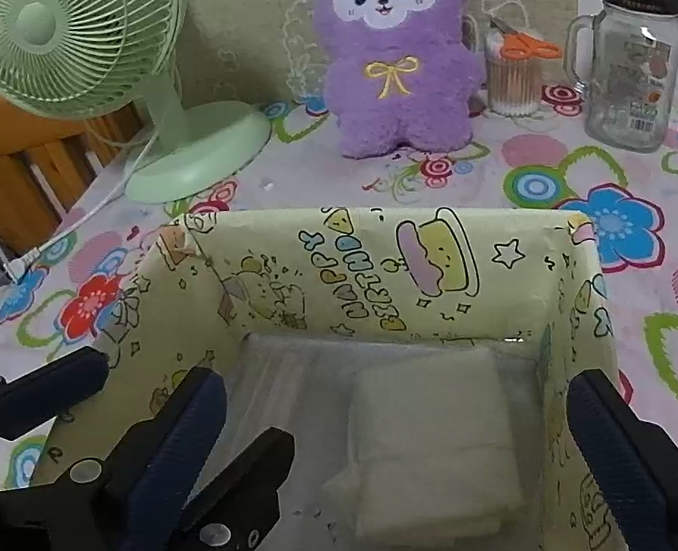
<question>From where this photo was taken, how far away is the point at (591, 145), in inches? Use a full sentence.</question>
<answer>The range from the camera to the point at (591, 145) is 13.9 in.</answer>
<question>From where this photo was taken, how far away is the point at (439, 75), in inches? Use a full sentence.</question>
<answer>The range from the camera to the point at (439, 75) is 13.7 in.</answer>
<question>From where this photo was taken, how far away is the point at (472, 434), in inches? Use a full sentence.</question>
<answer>The range from the camera to the point at (472, 434) is 7.3 in.</answer>
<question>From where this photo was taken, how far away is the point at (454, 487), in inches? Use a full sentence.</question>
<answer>The range from the camera to the point at (454, 487) is 6.7 in.</answer>
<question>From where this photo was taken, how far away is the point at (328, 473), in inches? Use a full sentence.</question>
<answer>The range from the camera to the point at (328, 473) is 8.4 in.</answer>
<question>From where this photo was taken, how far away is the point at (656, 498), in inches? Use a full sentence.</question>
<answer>The range from the camera to the point at (656, 498) is 2.4 in.</answer>
